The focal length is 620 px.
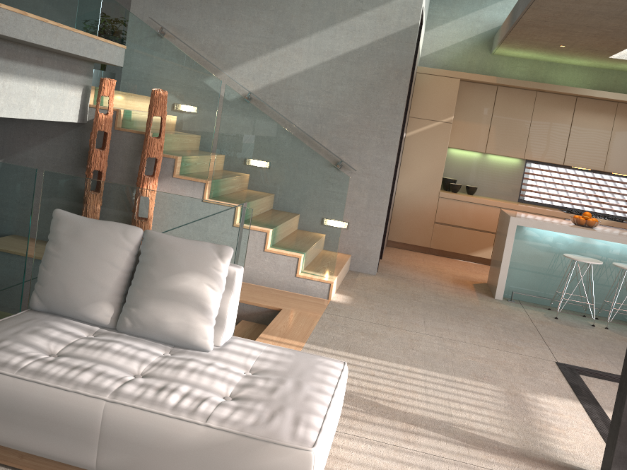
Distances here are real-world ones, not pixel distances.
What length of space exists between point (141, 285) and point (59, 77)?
3.09 m

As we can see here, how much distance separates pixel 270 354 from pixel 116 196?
142cm

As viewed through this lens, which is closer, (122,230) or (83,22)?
(122,230)

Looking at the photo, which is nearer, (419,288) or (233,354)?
(233,354)

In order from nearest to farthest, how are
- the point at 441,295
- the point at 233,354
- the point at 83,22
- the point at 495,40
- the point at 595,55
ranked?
the point at 233,354 → the point at 83,22 → the point at 441,295 → the point at 595,55 → the point at 495,40

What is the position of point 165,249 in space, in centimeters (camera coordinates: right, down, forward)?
(-70, 7, 297)

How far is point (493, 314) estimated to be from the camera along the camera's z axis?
20.1 ft

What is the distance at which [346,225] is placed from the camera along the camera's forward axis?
6.95 metres

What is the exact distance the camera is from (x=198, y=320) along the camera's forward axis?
2.88 m

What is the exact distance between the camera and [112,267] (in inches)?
117

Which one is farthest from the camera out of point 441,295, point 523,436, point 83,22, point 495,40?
point 495,40

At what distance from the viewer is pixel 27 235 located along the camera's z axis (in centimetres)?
381

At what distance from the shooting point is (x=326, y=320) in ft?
16.5

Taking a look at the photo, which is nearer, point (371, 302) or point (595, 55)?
point (371, 302)

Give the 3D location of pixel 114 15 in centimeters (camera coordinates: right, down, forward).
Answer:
(-187, -207, 571)

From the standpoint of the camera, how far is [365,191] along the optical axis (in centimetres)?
687

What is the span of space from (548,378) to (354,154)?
3.20m

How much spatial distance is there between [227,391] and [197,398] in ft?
0.58

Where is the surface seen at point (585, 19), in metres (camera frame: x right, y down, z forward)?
(2.66, -2.11, 6.05)

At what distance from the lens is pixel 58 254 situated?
3.00 meters

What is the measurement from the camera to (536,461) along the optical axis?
3290mm

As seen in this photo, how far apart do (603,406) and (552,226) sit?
2.69m

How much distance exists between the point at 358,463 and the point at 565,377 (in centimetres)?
233
